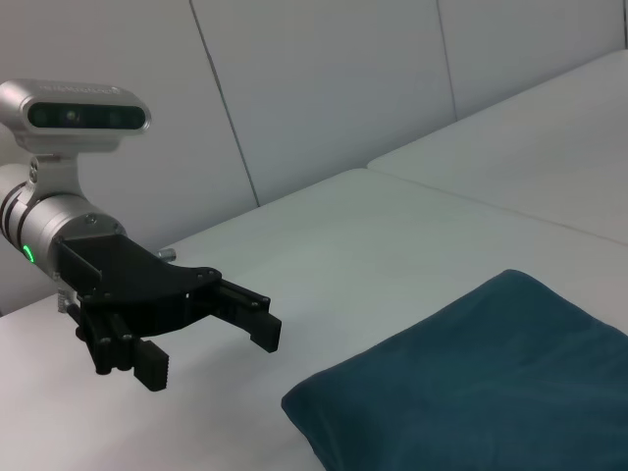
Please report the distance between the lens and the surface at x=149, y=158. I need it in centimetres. ~87.5 cm
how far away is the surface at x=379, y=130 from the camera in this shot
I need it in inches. ~39.6 in
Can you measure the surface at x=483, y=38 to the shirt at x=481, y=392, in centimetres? ~76.8 cm
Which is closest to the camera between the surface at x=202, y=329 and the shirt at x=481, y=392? the shirt at x=481, y=392
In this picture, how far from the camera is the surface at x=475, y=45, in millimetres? ~1021 mm
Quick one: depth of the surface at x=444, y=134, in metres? ~0.980 m
